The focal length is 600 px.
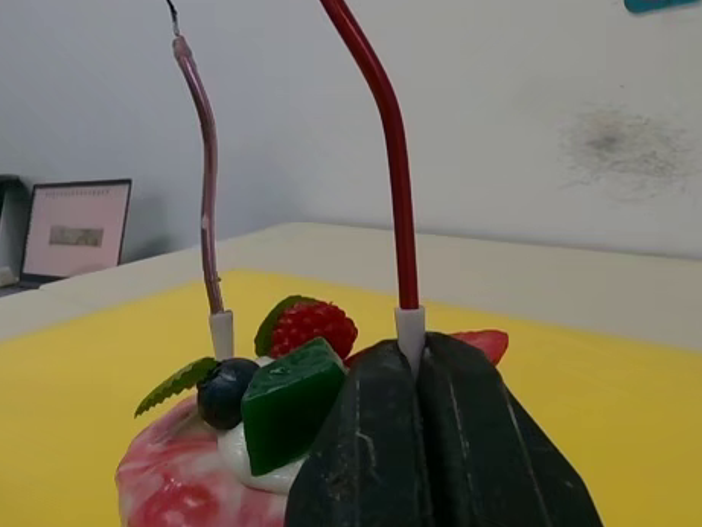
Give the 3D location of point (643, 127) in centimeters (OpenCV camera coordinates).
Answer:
(29.1, -13.5, 59.4)

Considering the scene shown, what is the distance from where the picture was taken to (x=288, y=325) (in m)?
0.133

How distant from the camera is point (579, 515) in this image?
0.060 m

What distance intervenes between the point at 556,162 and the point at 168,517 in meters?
0.632

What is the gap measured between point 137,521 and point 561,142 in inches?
24.88

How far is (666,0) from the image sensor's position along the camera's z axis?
0.556m

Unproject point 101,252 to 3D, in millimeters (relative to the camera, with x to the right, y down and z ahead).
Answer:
(-486, -21, 1171)

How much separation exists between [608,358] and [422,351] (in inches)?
11.22

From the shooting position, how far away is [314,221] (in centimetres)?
92.9

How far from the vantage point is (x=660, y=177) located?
594mm

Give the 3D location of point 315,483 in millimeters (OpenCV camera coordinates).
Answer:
(-4, 24, 64)

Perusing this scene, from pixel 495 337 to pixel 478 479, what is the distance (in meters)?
0.068

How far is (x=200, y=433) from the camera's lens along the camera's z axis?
12.6 centimetres

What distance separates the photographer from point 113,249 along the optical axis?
1155mm

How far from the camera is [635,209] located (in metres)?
0.615

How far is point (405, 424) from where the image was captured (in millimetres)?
69
